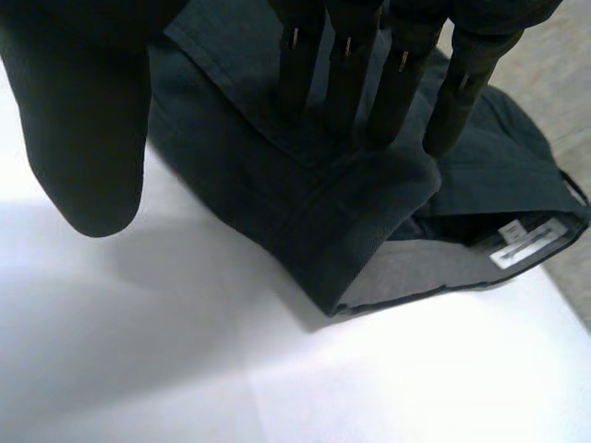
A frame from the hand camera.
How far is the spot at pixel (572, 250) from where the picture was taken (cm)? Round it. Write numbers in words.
fifty centimetres
